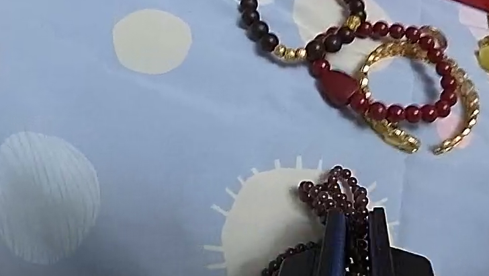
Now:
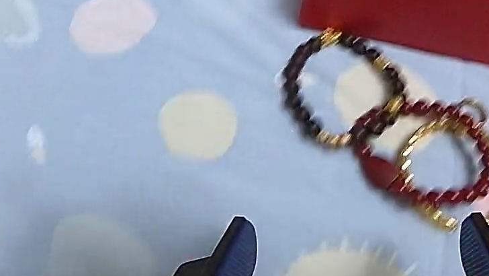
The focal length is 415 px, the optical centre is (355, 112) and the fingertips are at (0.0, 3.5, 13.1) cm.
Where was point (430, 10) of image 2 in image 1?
out of view
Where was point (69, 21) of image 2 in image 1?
out of view
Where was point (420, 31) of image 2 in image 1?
out of view
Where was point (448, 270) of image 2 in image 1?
[410, 192]
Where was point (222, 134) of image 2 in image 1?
[176, 50]
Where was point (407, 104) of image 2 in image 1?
[365, 24]
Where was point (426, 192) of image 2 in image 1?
[387, 106]
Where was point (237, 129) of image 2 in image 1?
[191, 45]
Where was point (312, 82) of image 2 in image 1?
[270, 2]
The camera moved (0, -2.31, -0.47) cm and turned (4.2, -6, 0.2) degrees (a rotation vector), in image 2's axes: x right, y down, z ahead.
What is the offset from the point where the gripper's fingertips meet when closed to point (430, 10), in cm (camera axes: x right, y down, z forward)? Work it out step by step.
Match in image 1: out of view, so can't triangulate
Depth by eye ~ 20.1 cm
Right of the camera ~ 3.8 cm
Down from the camera ~ -5.1 cm
From the fingertips = (right, down, depth) - fingertips = (3.8, -5.1, 20.1) - (0.0, 3.5, 13.1) = (3.8, -8.6, 7.0) cm
Between the fingers? no
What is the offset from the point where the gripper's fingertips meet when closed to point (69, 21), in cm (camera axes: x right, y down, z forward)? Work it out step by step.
Match in image 1: out of view, so can't triangulate
Depth by eye ~ 17.8 cm
Right of the camera ~ -15.2 cm
Down from the camera ~ -4.8 cm
From the fingertips = (right, down, depth) - fingertips = (-15.2, -4.8, 17.8) - (0.0, 3.5, 13.1) = (-15.2, -8.3, 4.7) cm
Between the fingers? no
